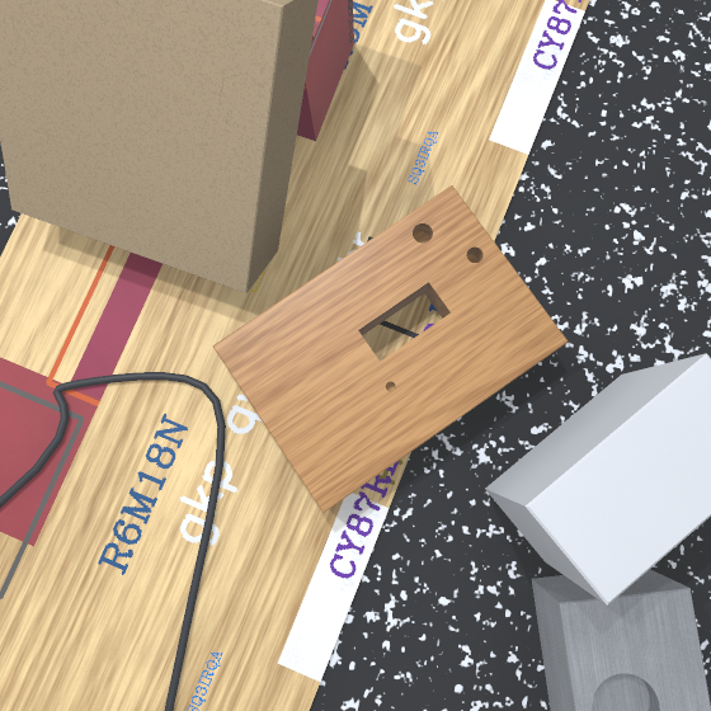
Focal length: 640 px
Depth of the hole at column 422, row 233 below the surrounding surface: 0.4 inches
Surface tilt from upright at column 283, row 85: 0 degrees
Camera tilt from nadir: 7 degrees
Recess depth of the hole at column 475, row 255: 0.4 inches
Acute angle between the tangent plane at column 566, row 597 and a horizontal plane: 89 degrees
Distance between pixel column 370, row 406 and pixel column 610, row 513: 3.8 inches
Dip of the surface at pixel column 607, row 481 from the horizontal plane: 0 degrees
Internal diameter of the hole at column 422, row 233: 0.3 inches
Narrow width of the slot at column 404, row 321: 0.6 inches
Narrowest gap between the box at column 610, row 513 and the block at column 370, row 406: 1.1 inches
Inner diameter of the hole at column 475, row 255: 0.3 inches
